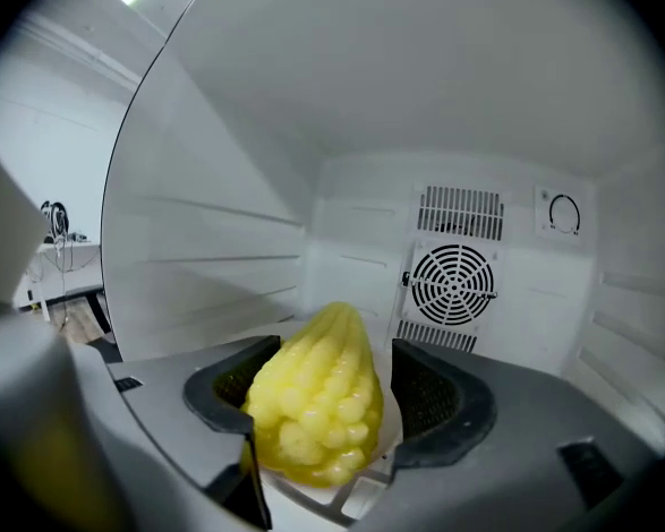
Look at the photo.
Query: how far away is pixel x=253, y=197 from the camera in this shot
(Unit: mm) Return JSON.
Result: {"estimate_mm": 139}
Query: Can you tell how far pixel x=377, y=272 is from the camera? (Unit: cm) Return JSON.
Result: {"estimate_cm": 18.7}
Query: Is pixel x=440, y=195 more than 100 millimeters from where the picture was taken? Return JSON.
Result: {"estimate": true}
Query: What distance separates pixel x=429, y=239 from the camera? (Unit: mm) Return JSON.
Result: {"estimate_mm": 156}
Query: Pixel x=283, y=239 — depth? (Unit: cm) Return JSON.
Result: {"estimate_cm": 18.2}
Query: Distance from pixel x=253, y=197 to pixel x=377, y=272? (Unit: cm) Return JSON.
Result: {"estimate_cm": 14.7}
